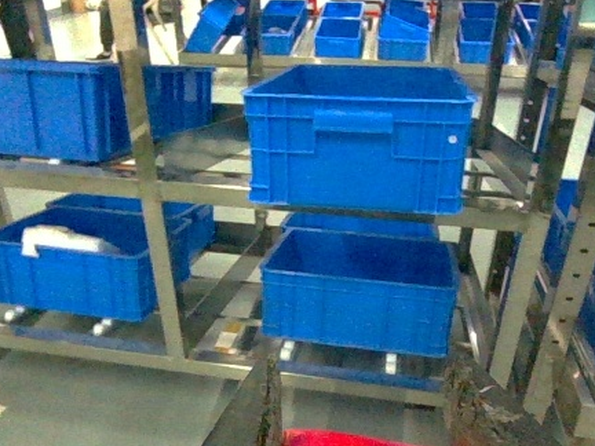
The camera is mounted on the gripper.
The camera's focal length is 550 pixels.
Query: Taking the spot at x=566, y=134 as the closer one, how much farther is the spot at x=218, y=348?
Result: 64.0 centimeters.
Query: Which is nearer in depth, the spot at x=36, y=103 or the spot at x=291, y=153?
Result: The spot at x=291, y=153.
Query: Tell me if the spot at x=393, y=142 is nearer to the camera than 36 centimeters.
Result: No.
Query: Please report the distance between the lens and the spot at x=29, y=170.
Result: 101.5 centimeters.
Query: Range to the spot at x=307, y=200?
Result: 82.2 centimeters.
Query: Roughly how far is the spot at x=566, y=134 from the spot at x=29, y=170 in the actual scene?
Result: 89.7 centimeters.
